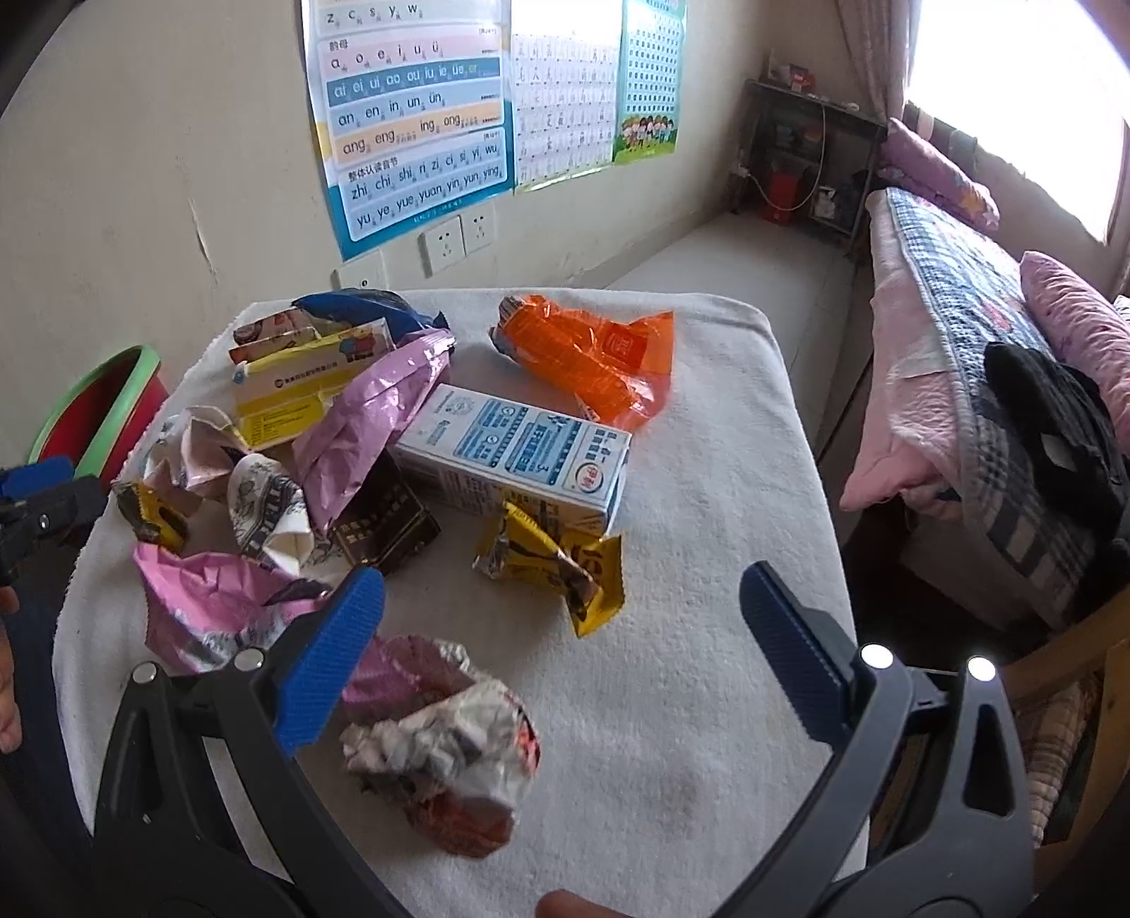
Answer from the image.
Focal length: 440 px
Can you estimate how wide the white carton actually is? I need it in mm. 57 millimeters
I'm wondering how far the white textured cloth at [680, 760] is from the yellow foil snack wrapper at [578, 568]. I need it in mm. 100 millimeters
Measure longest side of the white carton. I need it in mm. 113 millimeters
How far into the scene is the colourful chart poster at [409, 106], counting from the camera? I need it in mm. 493 millimeters
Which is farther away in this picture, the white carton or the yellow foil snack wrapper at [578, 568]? the white carton
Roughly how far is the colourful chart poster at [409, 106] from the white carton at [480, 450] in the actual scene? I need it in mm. 630 millimeters
